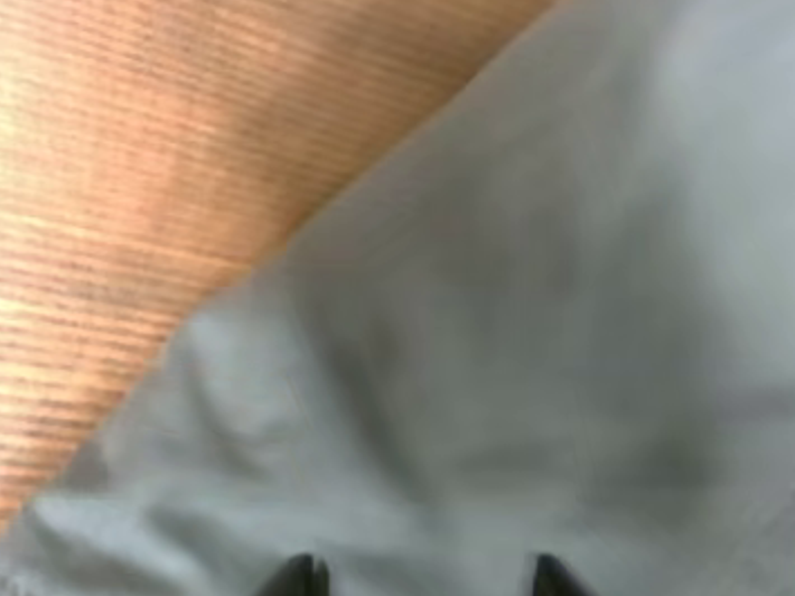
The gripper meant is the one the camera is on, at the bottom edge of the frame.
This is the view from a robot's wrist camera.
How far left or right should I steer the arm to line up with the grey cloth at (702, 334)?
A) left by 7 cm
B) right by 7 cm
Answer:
B
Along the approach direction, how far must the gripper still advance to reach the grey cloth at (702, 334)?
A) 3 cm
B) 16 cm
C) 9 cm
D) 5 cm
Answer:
C
